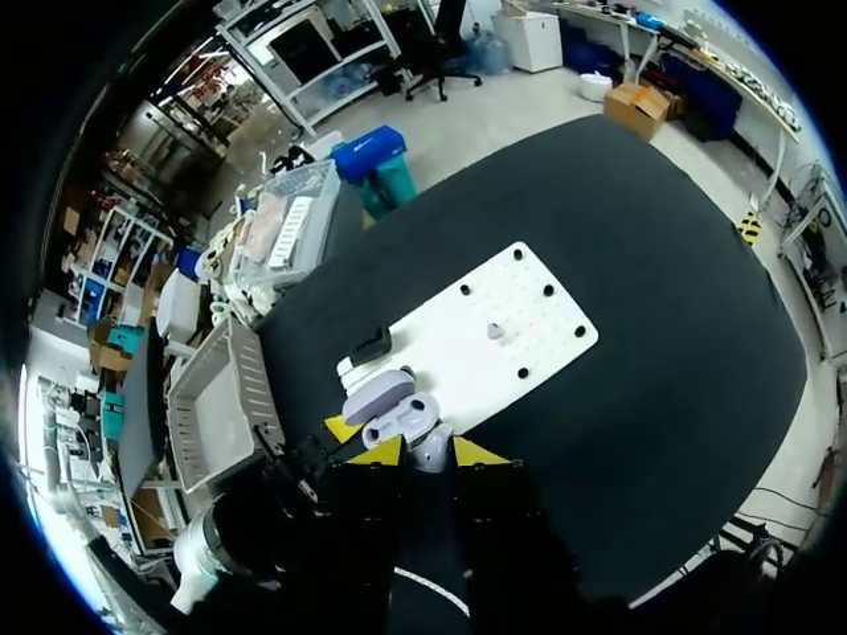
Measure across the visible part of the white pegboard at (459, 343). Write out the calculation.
Real span ≈ 16.0 cm
Opposite edges: (429, 299), (504, 408)
Span in the image = sqrt((504 - 429)^2 + (408 - 299)^2) = 132 px
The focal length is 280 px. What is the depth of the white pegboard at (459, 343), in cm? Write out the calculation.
Depth = focal length * real span / span in the image = 280 * 16.0 / 132 = 33.9 cm
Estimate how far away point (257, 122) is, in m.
3.20
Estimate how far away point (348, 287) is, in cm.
40.9
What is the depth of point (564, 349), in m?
0.28
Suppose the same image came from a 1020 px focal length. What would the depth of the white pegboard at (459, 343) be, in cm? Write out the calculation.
Depth = focal length * real span / span in the image = 1020 * 16.0 / 132 = 123.6 cm
